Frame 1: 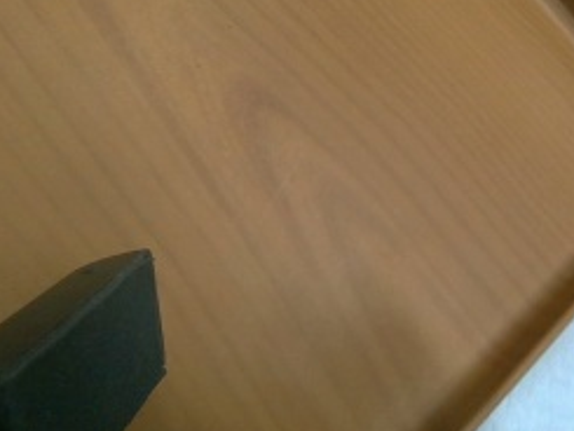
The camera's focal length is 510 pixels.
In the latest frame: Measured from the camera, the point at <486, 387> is 0.134 m away.
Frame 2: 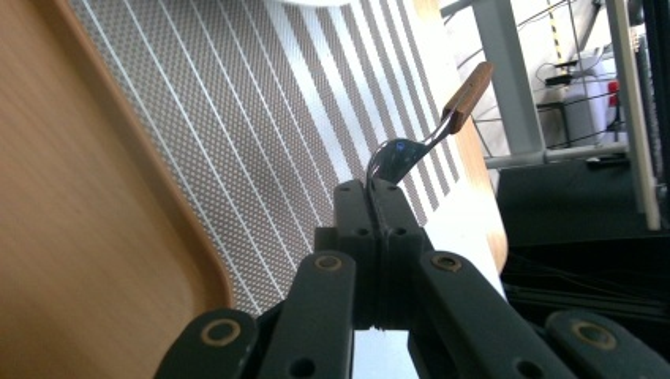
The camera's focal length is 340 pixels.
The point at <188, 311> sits 0.123 m from the camera.
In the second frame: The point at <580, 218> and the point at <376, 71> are 2.159 m apart.
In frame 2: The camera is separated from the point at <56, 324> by 0.097 m.
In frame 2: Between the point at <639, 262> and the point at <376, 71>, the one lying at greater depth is the point at <639, 262>.
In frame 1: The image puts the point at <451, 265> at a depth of 0.147 m.
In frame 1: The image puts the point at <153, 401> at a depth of 0.128 m.
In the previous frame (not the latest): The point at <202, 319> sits 0.134 m from the camera.
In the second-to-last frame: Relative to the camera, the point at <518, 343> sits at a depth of 0.140 m.
